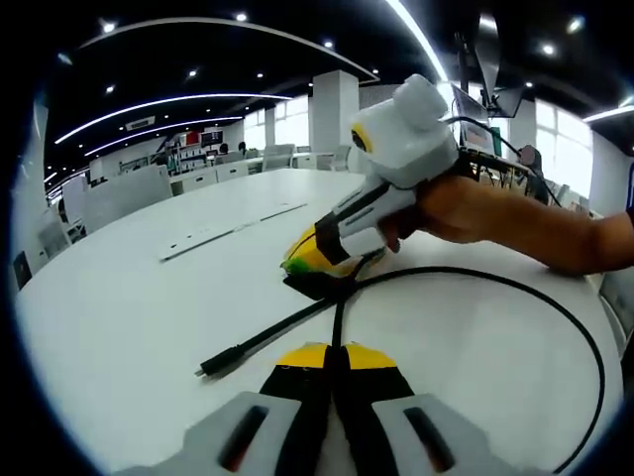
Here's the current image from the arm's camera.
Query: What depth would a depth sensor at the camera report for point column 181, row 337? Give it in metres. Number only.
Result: 0.124
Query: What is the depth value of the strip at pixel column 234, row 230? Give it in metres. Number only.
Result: 0.313
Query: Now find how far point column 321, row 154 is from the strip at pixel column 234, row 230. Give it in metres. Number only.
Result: 3.323
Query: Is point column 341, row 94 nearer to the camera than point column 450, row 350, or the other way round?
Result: point column 450, row 350
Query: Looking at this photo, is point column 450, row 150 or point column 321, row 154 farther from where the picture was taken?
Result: point column 321, row 154
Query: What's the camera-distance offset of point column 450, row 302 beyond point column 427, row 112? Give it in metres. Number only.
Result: 0.047
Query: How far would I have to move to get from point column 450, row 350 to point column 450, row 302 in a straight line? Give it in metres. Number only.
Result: 0.053
